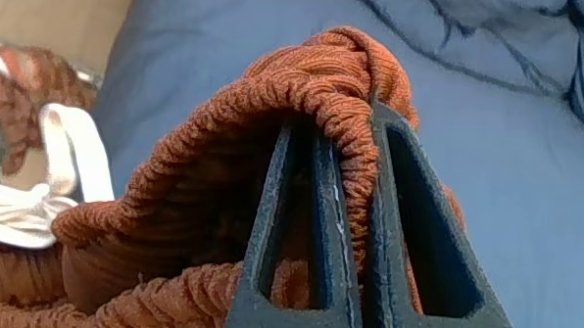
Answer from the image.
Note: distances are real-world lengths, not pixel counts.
What's the spatial distance between pixel (x=452, y=90) and pixel (x=206, y=80)?
Close to 0.422m.
Report the depth value at pixel (x=206, y=80).
Around 0.865m.
Pixel (x=452, y=90) or pixel (x=551, y=303), farther from camera?
The farther one is pixel (x=452, y=90).
Could you check which is nearer to the camera, pixel (x=498, y=14) or pixel (x=52, y=58)?
Pixel (x=498, y=14), by the look of it.
Pixel (x=221, y=23) is how far from the camera?
Maybe 0.934m.
What is the depth value of pixel (x=131, y=63)?
Roughly 0.876m.
So how far is pixel (x=131, y=63) from pixel (x=551, y=303)?
My estimate is 0.667m.
